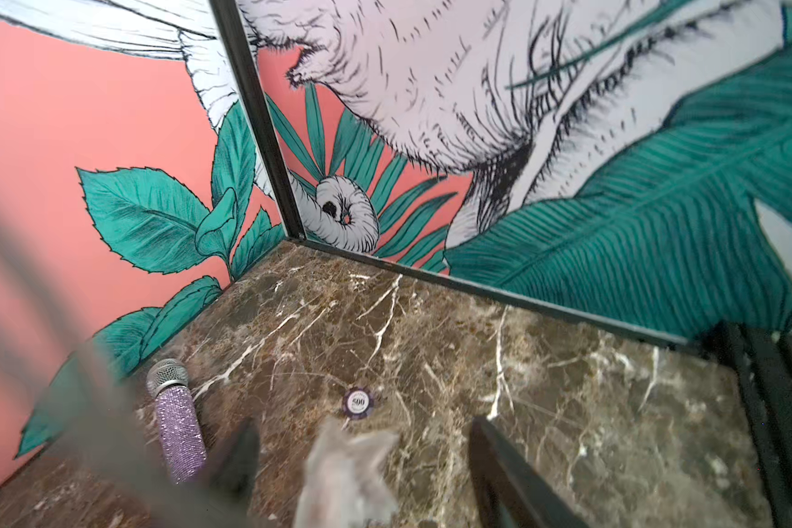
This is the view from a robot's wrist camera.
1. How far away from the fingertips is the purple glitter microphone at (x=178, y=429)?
36.6 cm
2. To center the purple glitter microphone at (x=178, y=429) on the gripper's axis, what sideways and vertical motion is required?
left 21.4 cm; down 24.1 cm
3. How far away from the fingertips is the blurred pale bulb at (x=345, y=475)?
28.6 cm
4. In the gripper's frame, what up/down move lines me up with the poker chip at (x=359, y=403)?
down 23.5 cm
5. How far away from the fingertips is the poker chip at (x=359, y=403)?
31.0 cm
